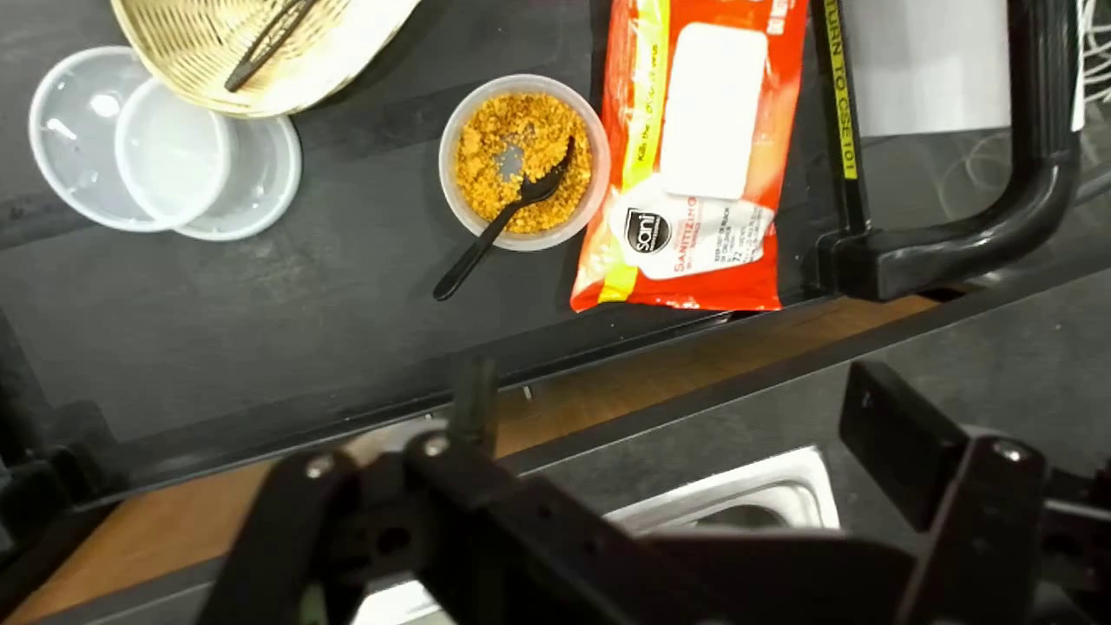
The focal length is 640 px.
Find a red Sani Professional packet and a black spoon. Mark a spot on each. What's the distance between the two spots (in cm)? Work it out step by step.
Red Sani Professional packet: at (704, 63), depth ~ 43.1 cm
Black spoon: at (538, 189), depth ~ 47.7 cm
Difference in the image plane ~ 13.7 cm
Depth difference = 47.7 - 43.1 = 4.6 cm
Total distance = sqrt(difference in the image plane**2 + depth difference**2) = sqrt(13.7**2 + 4.6**2) = 14.5 cm
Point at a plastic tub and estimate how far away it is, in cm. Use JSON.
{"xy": [522, 83], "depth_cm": 45.6}
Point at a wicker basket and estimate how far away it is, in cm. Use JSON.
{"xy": [191, 36], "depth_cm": 39.9}
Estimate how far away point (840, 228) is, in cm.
52.9
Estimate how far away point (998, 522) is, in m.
0.088
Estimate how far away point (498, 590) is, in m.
0.096
